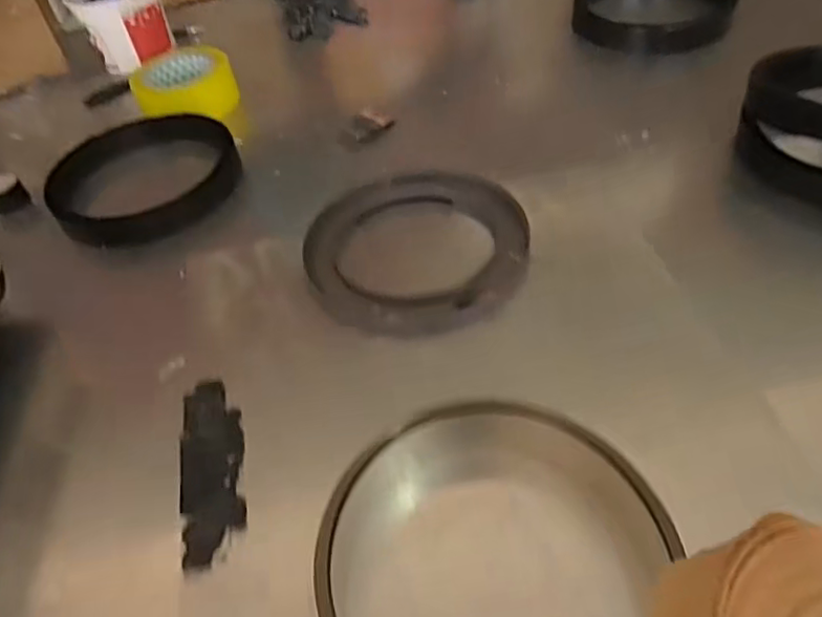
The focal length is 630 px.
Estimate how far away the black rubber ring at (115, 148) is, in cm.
62.5
